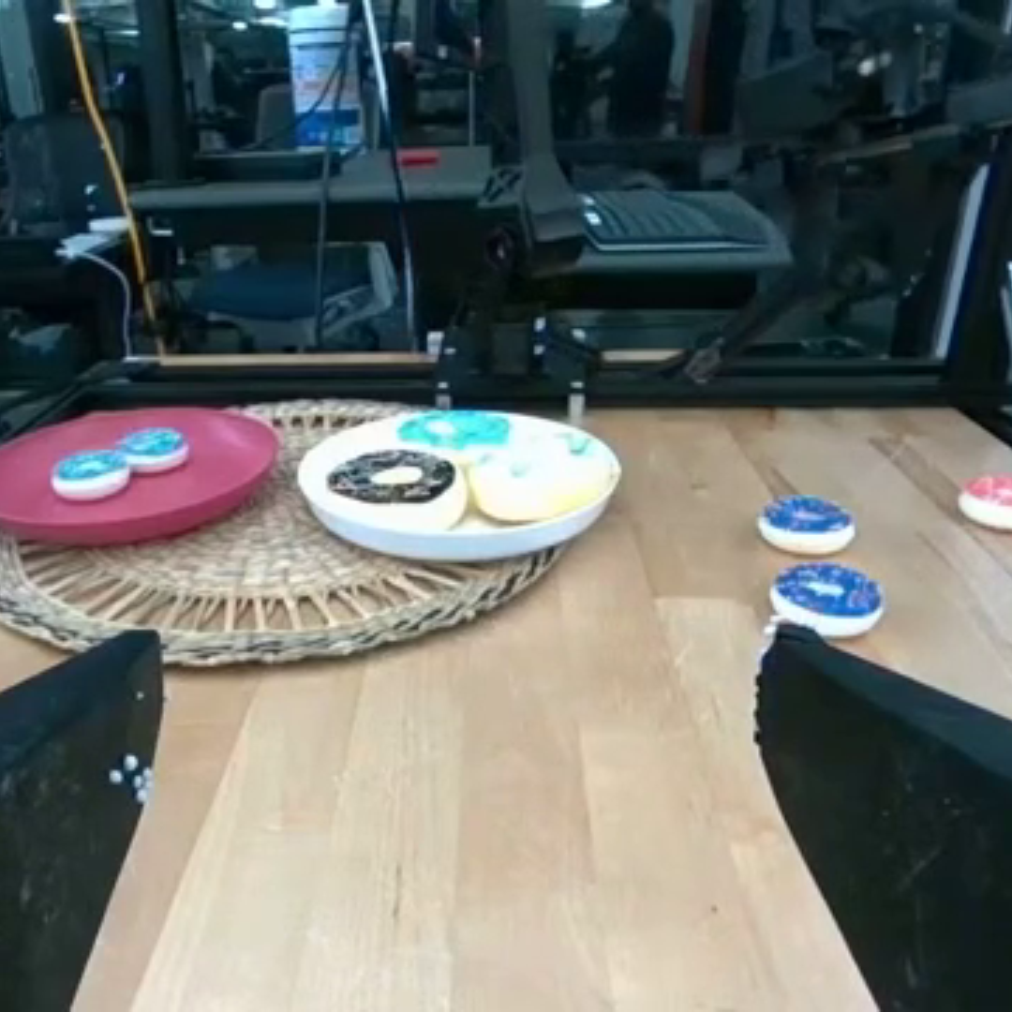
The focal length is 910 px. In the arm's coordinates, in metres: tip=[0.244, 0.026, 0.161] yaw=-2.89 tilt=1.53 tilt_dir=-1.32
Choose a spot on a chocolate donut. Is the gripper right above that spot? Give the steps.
Chocolate donut: pixel (389, 482)
Where the gripper would land: below the image
Gap right in the image ≈ -0.009 m
Gap up in the image ≈ 0.401 m
Image right, in the arm's axes = (cos(yaw), sin(yaw)) = (cos(-2.89), sin(-2.89)) = (-0.969, -0.249)
Image up, in the arm's axes = (-sin(yaw), cos(yaw)) = (0.249, -0.969)
Move = gap right × image right + gap up × image up = -0.009 × (-0.969, -0.249) + 0.401 × (0.249, -0.969) = (0.109, -0.386) m
Target = tip + move = (0.244, 0.026) + (0.109, -0.386) = (0.353, -0.360) m
Length of the move = √(0.109² + (-0.386)²) = 0.401 m
Lined up (within 0.02 m)? 0.401 ≥ 0.02, so no
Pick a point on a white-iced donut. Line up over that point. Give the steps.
White-iced donut: pixel (535, 482)
Where the gripper would land: below the image
Gap right in the image ≈ 0.071 m
Gap up in the image ≈ 0.380 m
Image right, in the arm's axes = (cos(yaw), sin(yaw)) = (cos(-2.89), sin(-2.89)) = (-0.969, -0.249)
Image up, in the arm's axes = (-sin(yaw), cos(yaw)) = (0.249, -0.969)
Move = gap right × image right + gap up × image up = 0.071 × (-0.969, -0.249) + 0.380 × (0.249, -0.969) = (0.026, -0.386) m
Target = tip + move = (0.244, 0.026) + (0.026, -0.386) = (0.270, -0.360) m
Length of the move = √(0.026² + (-0.386)²) = 0.387 m
Lined up before the move (within 0.02 m)? 0.387 ≥ 0.02, so no
